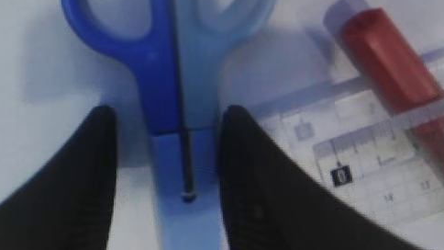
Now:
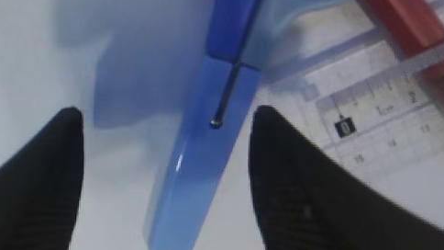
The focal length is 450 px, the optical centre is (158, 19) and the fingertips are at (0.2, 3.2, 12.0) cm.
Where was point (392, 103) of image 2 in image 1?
[393, 154]
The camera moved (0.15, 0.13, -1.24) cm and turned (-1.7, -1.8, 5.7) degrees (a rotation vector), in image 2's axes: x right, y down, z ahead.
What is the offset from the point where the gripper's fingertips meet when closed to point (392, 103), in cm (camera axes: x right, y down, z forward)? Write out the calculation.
Match in image 1: (393, 154)
Lens distortion: small
Corrected for the turn = (393, 154) rotated by (1.7, 1.8, -5.7) degrees = (421, 117)
Disparity in x = 421 - 392 = 29 px
Pixels from centre = 421 - 158 = 263 px
Depth = (focal length × move right - pixels from centre × move ahead) / disparity = (450 × 0.15 - 263 × (-1.24)) / 29 = (67.5 - (-326.12)) / 29 = 393.62 / 29 = 13.6 cm
Right of the camera = (x - centre x) × depth / focal length = (392 - 158) × 13.6 / 450 = 7.1 cm
Down from the camera = (y - centre y) × depth / focal length = (103 - 19) × 13.6 / 450 = 2.5 cm
From the fingertips = (right, down, depth) - fingertips = (7.1, 2.5, 13.6) - (0.2, 3.2, 12.0) = (6.9, -0.7, 1.6) cm
Between the fingers? no
